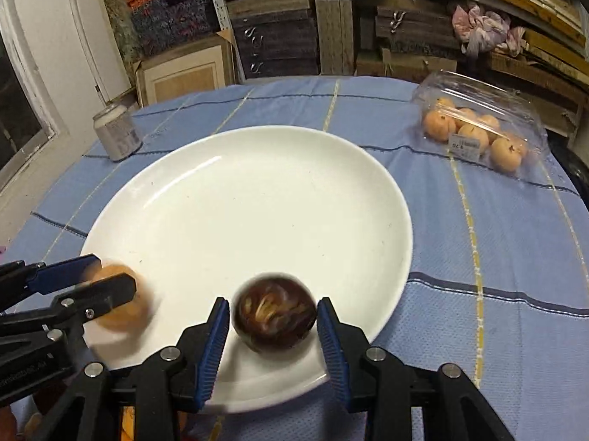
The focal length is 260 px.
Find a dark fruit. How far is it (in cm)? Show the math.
Position in the image: (274, 310)
Opposite edges: (243, 338), (304, 288)
Apparent size = sqrt((304 - 243)^2 + (338 - 288)^2) = 79 px
Physical size: about 3.9 cm
Distance from the camera = focal length * physical size / apparent size = 260 * 3.9 / 79 = 12.8 cm
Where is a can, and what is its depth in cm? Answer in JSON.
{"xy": [114, 126], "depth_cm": 32.8}
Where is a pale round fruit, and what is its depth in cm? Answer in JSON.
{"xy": [439, 124], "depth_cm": 23.7}
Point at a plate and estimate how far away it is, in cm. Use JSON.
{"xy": [239, 205], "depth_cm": 22.6}
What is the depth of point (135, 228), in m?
0.23
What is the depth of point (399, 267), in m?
0.13
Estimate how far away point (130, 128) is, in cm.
35.3
